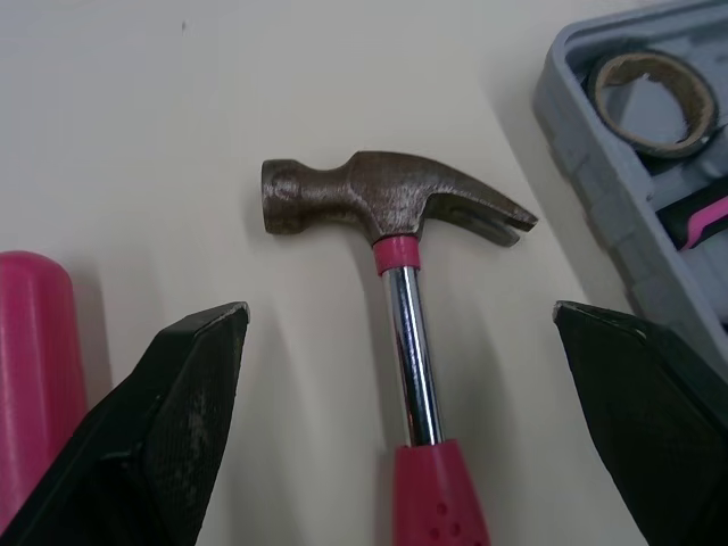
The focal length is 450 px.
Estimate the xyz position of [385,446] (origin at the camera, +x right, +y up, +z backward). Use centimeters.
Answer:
(0.5, -4.4, -11.3)

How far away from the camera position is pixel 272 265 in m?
0.126

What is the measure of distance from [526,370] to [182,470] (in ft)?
0.295

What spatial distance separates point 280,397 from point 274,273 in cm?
3.4

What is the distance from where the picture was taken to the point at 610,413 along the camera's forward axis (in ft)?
0.263

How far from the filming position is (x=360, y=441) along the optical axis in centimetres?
11.3

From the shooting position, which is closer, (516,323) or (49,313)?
(49,313)

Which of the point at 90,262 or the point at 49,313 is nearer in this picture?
the point at 49,313

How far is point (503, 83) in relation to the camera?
150 millimetres

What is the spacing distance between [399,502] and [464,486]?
0.60 inches

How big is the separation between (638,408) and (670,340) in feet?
0.040

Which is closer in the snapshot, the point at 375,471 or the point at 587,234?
the point at 375,471

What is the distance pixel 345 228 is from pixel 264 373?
47 mm

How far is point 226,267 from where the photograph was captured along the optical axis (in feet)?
0.410

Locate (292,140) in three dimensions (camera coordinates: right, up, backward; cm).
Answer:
(-2.2, 4.2, -13.9)

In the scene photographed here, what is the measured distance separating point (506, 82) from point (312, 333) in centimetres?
10.6

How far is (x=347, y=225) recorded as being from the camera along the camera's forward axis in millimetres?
131

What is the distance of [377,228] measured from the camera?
0.121 m

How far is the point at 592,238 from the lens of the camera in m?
0.134

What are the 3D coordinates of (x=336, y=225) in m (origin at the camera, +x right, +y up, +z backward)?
(-0.008, 0.014, -0.131)

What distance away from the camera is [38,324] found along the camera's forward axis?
100mm
